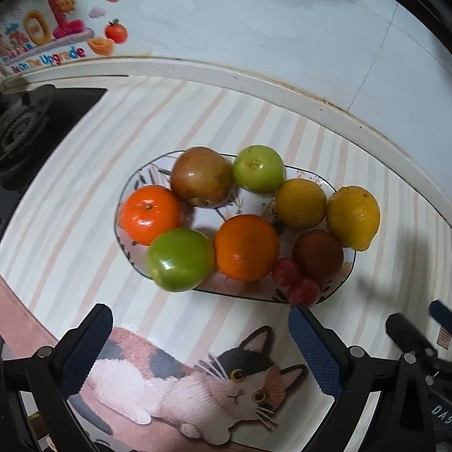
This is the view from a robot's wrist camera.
1. Before I do anything, I need to know how wide the brown fruit at (202, 176) is.
5.9 centimeters.
2. Depth reading at the plate at (155, 172)?
25.1 centimeters.
3. What's the camera's distance to the brown fruit at (202, 176)?
19.5 centimeters.
